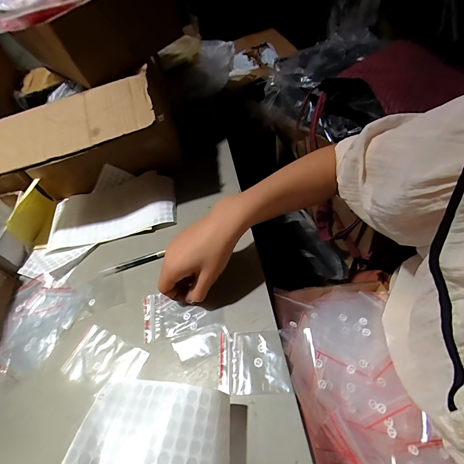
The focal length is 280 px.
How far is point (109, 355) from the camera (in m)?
0.362
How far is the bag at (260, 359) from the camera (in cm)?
32.2
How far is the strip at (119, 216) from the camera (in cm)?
53.9
